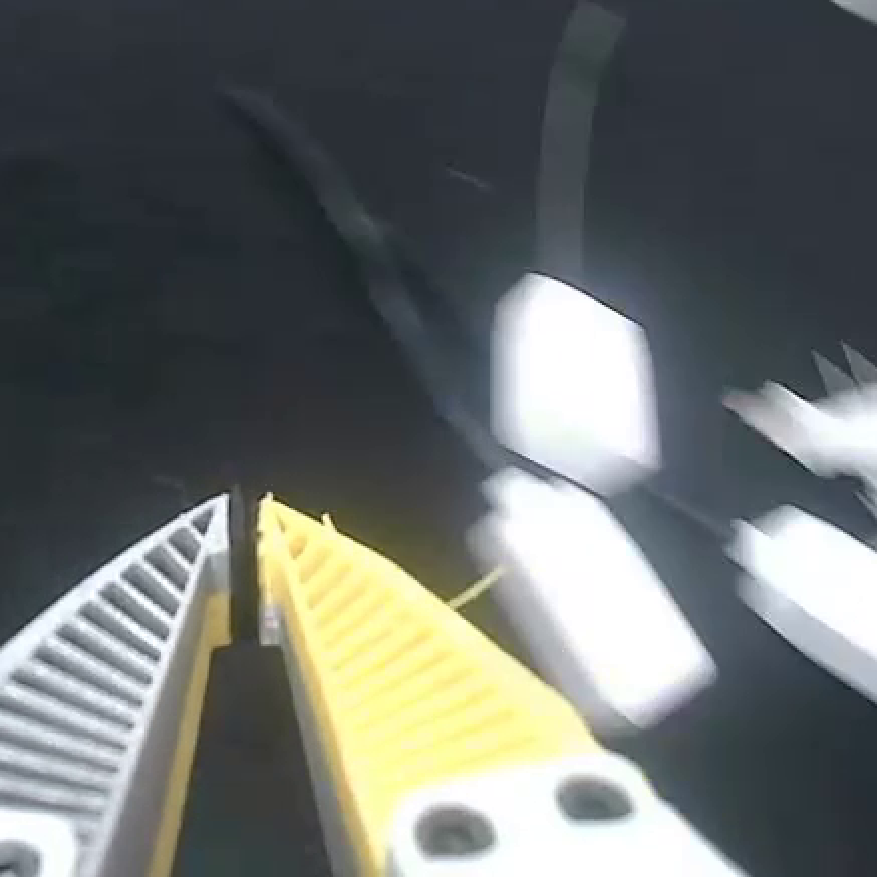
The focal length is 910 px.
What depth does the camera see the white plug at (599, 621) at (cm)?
~20.1cm
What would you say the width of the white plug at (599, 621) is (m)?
~0.033m
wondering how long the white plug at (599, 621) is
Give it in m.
~0.064m
